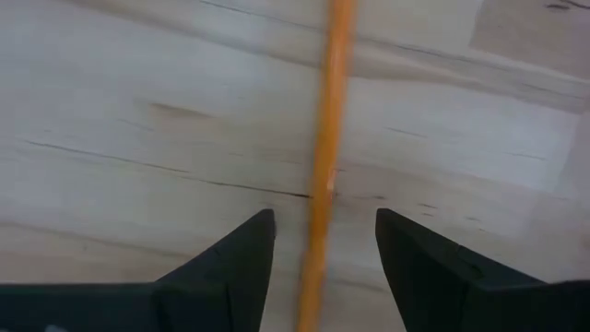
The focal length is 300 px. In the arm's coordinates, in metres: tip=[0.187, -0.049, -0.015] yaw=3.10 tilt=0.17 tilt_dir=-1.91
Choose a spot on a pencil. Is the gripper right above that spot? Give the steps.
Pencil: at (324, 175)
Going straight down, the gripper lands at: (324, 217)
Offset right in the picture ≈ 0.000 m
Offset up in the picture ≈ 0.016 m
Picture right, in the arm's axes = (cos(yaw), sin(yaw)) = (cos(3.10), sin(3.10)) = (-0.999, 0.042)
Picture up, in the arm's axes = (-sin(yaw), cos(yaw)) = (-0.042, -0.999)
Move = offset right × picture right + offset up × picture up = 0.000 × (-0.999, 0.042) + 0.016 × (-0.042, -0.999) = (-0.001, -0.016) m
New position = tip + move = (0.187, -0.049) + (-0.001, -0.016) = (0.186, -0.065) m
Distance to move = √((-0.001)² + (-0.016)²) = 0.016 m
Lined up (within 0.02 m)? 0.016 < 0.02, so yes
